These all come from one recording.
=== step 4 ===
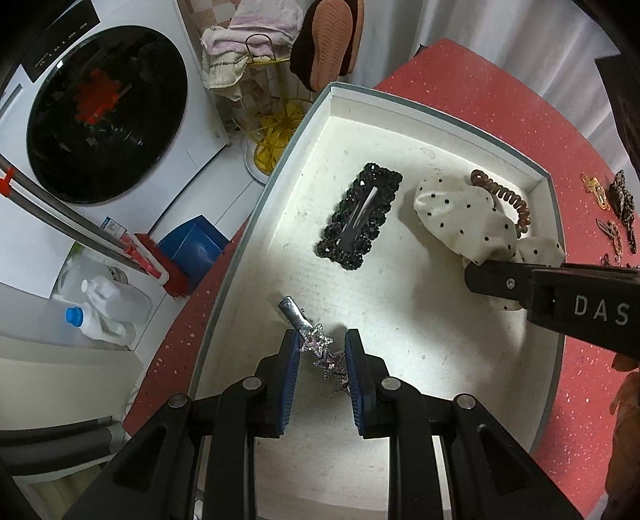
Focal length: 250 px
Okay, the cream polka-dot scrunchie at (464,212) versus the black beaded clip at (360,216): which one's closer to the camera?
The cream polka-dot scrunchie.
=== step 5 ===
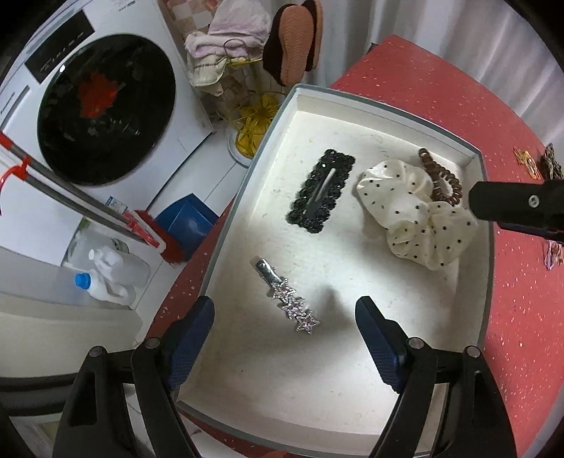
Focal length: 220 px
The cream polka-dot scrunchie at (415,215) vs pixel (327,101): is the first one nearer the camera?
Yes.
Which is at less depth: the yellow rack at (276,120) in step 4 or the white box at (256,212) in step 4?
The white box.
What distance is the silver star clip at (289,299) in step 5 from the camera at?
15.2 centimetres.
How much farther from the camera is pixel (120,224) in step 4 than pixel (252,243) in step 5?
41.9 centimetres.
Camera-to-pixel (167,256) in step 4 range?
63.3 centimetres.
